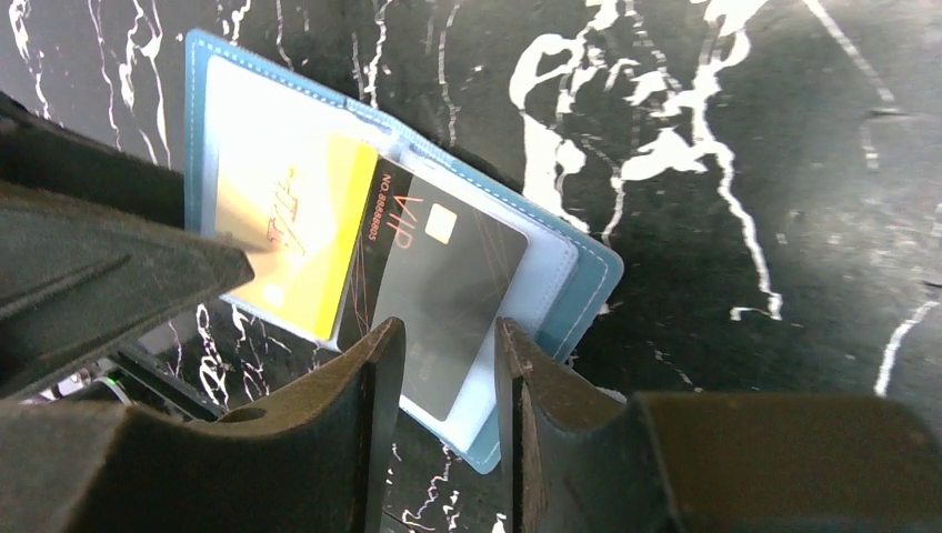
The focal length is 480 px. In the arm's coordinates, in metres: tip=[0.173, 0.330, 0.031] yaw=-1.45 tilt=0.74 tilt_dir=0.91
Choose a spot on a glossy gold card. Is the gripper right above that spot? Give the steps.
Glossy gold card: at (300, 222)
Where the gripper would land: (461, 318)
Offset right in the picture ≈ -0.060 m
Offset up in the picture ≈ 0.025 m
Picture right, in the arm's axes = (cos(yaw), sin(yaw)) = (cos(-1.45), sin(-1.45)) = (0.121, -0.993)
Picture up, in the arm's axes = (-sin(yaw), cos(yaw)) = (0.993, 0.121)
Move = offset right × picture right + offset up × picture up = -0.060 × (0.121, -0.993) + 0.025 × (0.993, 0.121) = (0.018, 0.063) m
New position = tip + move = (0.173, 0.330) + (0.018, 0.063) = (0.191, 0.393) m
Length of the move = √(0.018² + 0.063²) = 0.066 m
Lined up (within 0.02 m)? 0.066 ≥ 0.02, so no
